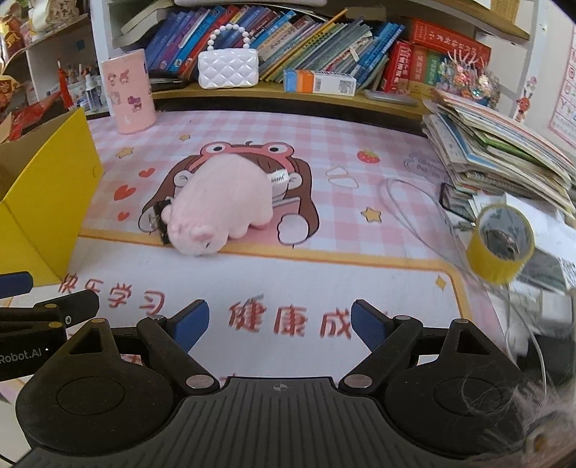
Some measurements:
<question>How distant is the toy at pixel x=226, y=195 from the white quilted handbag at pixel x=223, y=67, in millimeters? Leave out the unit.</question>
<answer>395</answer>
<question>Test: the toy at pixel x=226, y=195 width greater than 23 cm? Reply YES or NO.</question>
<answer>NO</answer>
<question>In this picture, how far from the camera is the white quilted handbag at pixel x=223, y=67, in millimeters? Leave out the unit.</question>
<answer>456</answer>
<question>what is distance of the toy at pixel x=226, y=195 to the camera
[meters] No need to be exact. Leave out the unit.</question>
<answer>0.22</answer>
